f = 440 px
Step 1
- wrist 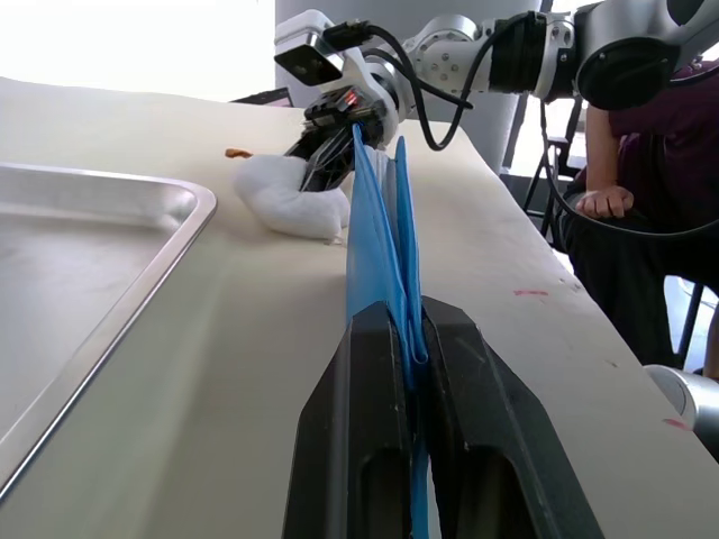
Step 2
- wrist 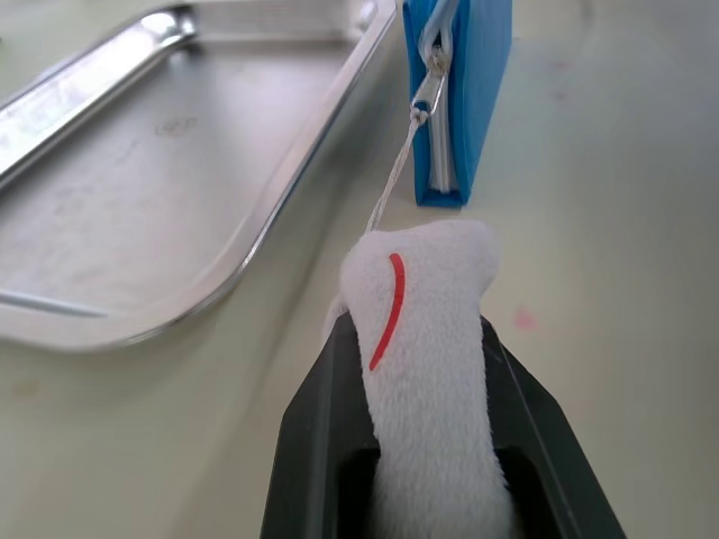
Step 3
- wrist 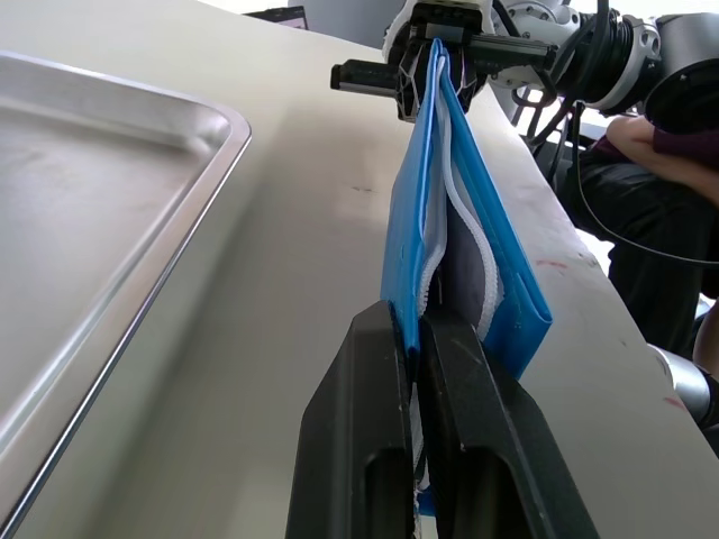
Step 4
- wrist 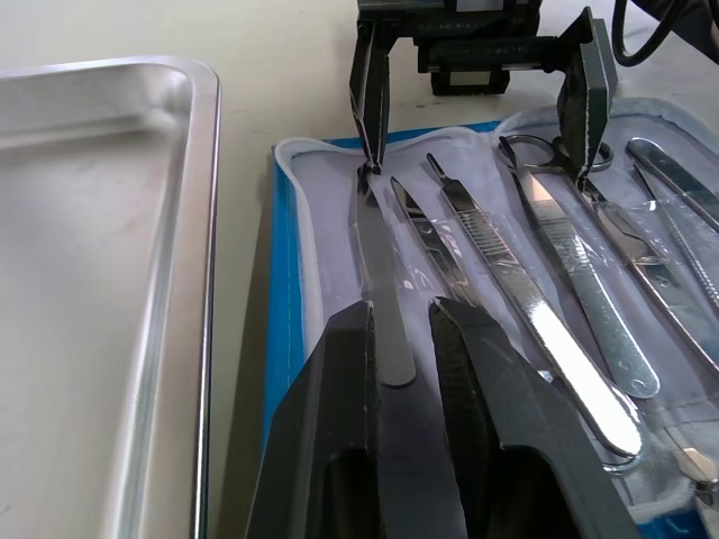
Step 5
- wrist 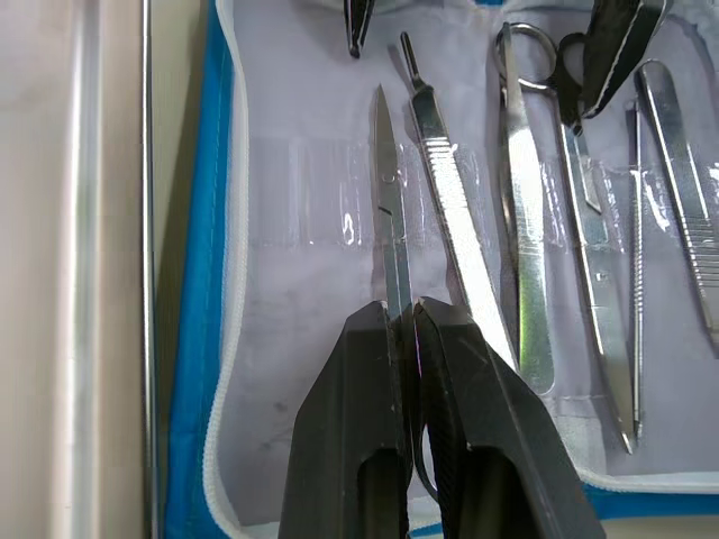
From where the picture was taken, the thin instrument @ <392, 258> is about 4.8 inches away.
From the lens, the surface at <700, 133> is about 5.9 inches away.
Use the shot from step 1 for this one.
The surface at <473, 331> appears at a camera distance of 2.9 inches.
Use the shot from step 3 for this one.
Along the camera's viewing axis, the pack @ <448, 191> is 4.1 inches out.
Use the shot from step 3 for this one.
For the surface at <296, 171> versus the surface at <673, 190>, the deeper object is the surface at <673, 190>.
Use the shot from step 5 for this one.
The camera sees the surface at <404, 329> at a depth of 4.1 inches.
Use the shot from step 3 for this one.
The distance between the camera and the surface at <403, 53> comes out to 9.3 inches.
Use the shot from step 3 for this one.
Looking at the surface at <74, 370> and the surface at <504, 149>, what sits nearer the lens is the surface at <74, 370>.
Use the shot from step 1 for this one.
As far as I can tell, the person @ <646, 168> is 36.9 inches from the camera.
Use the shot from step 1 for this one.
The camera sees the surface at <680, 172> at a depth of 34.8 inches.
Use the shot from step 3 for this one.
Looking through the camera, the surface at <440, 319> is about 3.2 inches away.
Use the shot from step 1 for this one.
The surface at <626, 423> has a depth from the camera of 6.8 inches.
